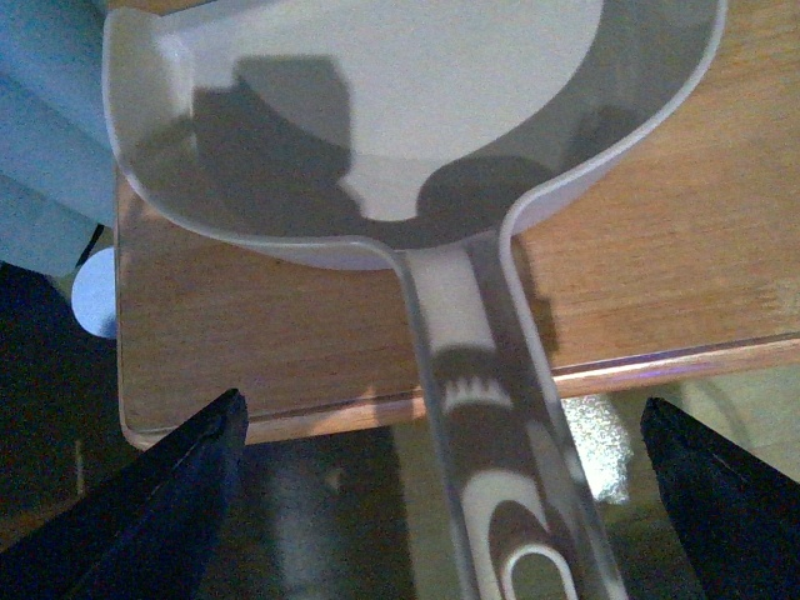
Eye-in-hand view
Operator: How far does the hand need to go straight ahead to be even with the dustpan at x=375, y=111?
[a] 15.5 cm [b] 7.1 cm [c] 3.2 cm
Robot: a
Operator: The dustpan at x=375, y=111: left or right of the hand?
[a] left [b] right
Robot: a
